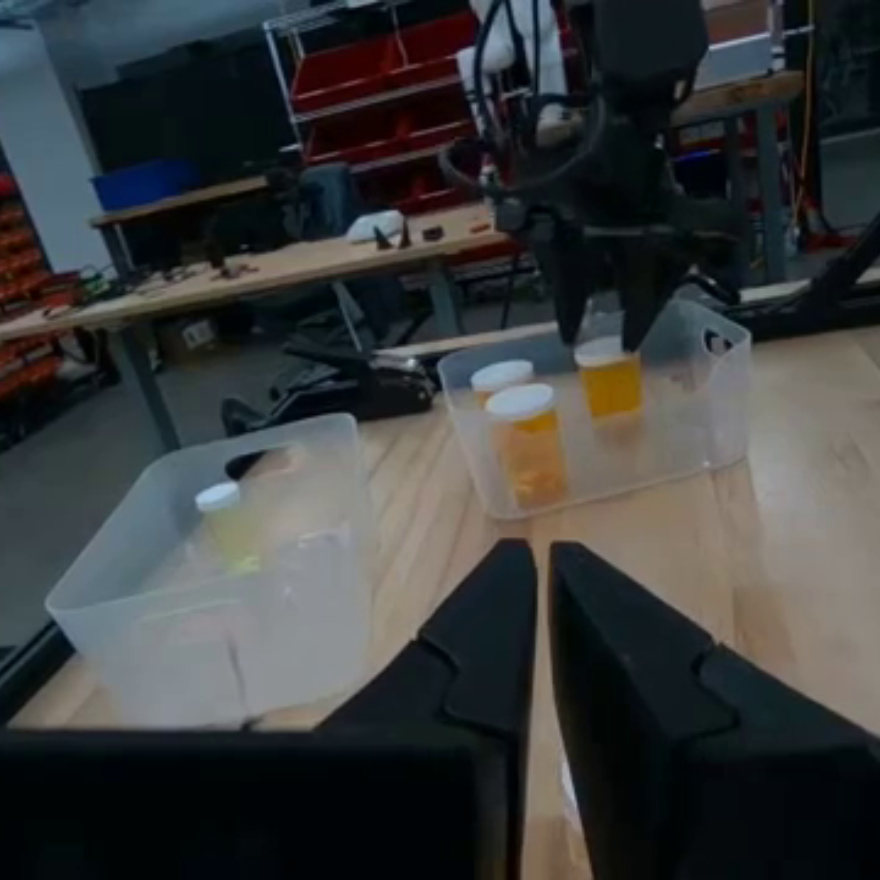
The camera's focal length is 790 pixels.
remaining gripper advance to the white cap at (526,402):
39.2 cm
